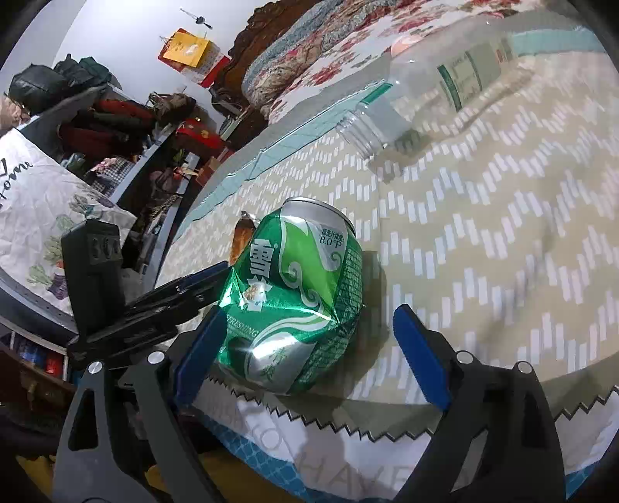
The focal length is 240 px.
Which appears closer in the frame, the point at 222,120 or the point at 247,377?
the point at 247,377

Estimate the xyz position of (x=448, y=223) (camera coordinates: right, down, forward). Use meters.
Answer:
(0.079, -0.015, 0.120)

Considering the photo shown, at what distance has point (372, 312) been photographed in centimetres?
13.0

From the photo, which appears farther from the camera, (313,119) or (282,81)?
(282,81)

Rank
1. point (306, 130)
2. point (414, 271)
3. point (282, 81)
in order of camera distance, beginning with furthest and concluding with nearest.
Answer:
1. point (282, 81)
2. point (306, 130)
3. point (414, 271)

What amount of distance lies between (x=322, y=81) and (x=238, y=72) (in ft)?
4.896

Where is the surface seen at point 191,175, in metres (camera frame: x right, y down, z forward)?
(-0.871, -0.545, 1.555)

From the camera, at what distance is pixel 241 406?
16.2cm

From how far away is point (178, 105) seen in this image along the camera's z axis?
5.129ft

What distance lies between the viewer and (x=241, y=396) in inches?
6.56

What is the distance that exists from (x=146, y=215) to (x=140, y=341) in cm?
145.4

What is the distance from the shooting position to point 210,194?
55.0 cm

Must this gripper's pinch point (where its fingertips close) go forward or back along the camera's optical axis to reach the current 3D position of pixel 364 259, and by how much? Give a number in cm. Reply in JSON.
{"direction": "forward", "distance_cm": 2.2}

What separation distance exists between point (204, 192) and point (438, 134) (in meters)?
0.660

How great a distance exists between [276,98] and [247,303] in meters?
1.335

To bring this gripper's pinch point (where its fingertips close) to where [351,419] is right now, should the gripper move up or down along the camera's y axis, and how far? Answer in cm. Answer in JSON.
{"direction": "down", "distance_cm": 5.5}

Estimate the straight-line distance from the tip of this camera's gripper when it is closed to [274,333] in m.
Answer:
0.033

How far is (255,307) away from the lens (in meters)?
0.111

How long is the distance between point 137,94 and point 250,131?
1370mm

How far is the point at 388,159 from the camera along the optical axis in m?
0.176

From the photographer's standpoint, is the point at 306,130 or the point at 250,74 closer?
the point at 306,130

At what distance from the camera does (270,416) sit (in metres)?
0.139

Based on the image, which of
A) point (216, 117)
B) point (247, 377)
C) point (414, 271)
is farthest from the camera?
point (216, 117)

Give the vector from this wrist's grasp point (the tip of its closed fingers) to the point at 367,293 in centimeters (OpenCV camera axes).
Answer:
(3.3, -1.0, 0.9)

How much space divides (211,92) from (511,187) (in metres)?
2.325

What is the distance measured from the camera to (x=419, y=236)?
0.426ft

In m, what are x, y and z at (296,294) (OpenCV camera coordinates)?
(-0.006, 0.020, 0.108)
